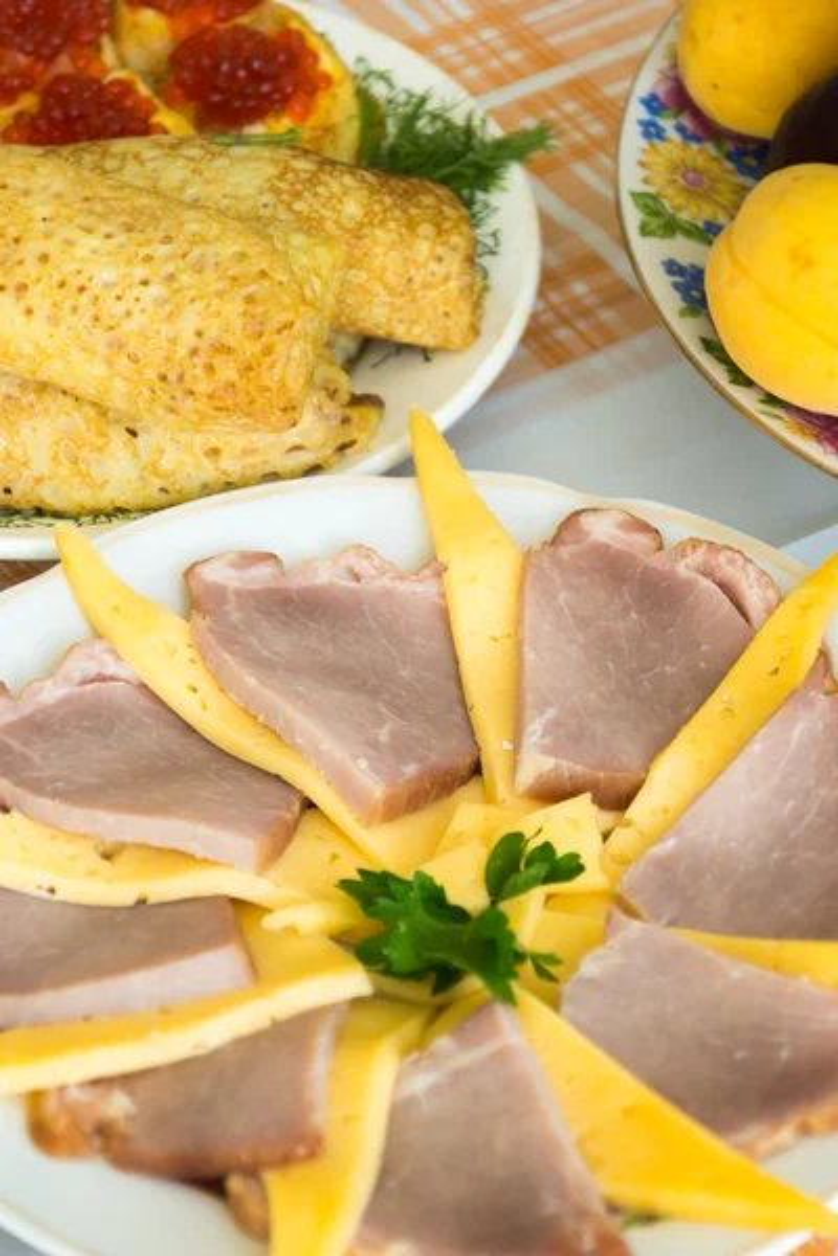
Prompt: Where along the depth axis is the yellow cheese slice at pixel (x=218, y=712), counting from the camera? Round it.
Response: 0.62 m

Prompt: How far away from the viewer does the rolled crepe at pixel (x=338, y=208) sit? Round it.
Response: 0.74 m

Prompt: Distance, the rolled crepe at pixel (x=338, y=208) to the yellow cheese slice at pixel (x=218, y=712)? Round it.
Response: 0.20 m

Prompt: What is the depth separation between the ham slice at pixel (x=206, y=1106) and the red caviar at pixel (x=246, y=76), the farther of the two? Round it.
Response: 0.25 m

